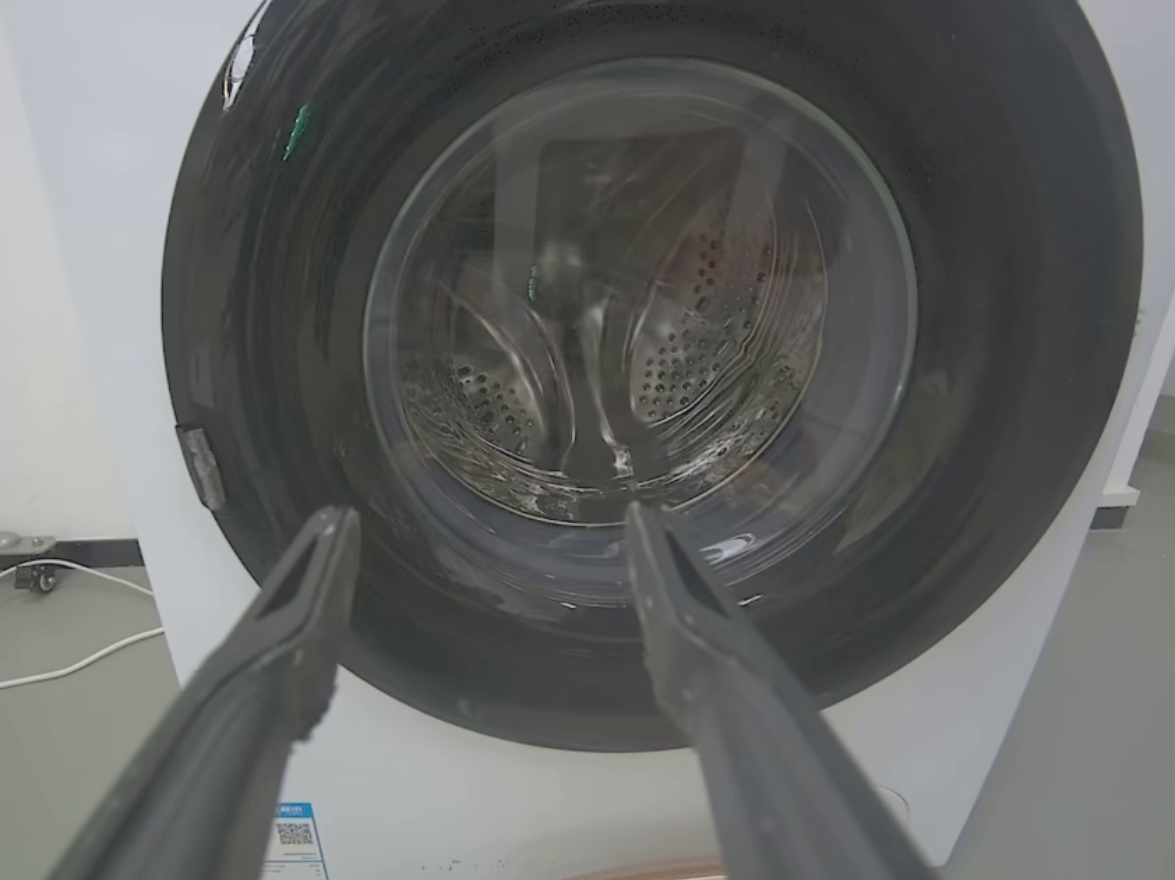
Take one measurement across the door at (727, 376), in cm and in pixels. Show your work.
True span: about 49.7 cm
Opposite edges: (166, 376), (1121, 376)
Span in the image = 1121 - 166 = 955 px
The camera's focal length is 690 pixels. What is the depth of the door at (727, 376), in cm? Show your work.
Depth = focal length * true span / span in the image = 690 * 49.7 / 955 = 35.9 cm
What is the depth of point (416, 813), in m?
0.539
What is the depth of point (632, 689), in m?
0.439
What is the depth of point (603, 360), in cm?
43.8
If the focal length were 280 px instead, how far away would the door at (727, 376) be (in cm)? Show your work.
Depth = focal length * true span / span in the image = 280 * 49.7 / 955 = 14.6 cm
